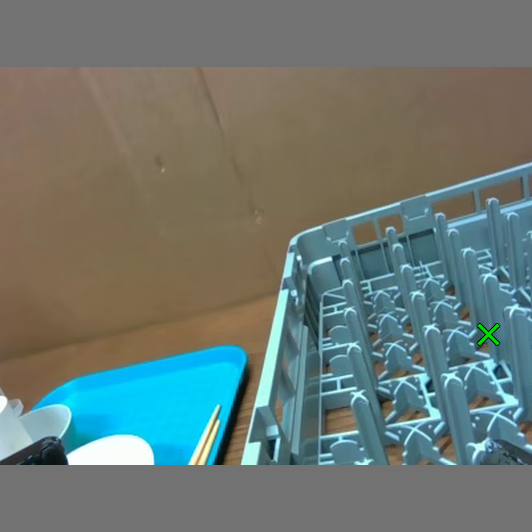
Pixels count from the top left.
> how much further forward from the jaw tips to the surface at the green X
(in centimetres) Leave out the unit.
22.5
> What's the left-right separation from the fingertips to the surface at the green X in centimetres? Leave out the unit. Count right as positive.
16.8
